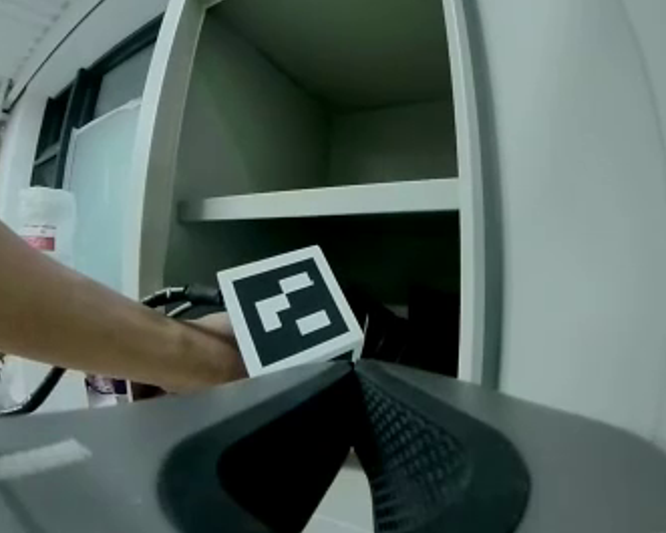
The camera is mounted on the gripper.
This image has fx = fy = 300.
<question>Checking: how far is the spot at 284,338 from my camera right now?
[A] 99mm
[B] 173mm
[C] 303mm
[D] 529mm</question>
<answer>B</answer>
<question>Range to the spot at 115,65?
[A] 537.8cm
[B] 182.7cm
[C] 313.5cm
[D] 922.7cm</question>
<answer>B</answer>
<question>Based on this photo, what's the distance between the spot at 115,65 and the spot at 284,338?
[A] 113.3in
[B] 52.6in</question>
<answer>A</answer>
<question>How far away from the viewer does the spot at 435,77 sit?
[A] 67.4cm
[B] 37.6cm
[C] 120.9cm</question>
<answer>B</answer>
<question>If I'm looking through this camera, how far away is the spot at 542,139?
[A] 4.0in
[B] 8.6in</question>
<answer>A</answer>
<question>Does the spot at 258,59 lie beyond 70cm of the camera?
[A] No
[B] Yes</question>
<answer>A</answer>
